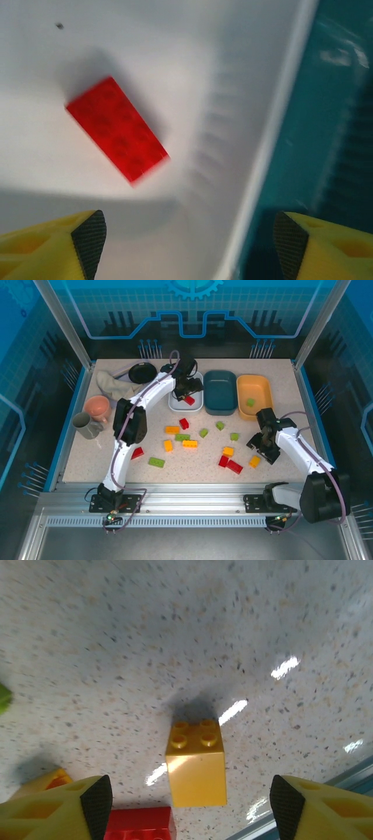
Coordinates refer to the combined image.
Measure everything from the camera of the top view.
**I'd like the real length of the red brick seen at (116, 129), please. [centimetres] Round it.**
6 cm

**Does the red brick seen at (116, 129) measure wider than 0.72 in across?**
yes

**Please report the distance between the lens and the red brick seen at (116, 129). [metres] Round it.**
0.14 m

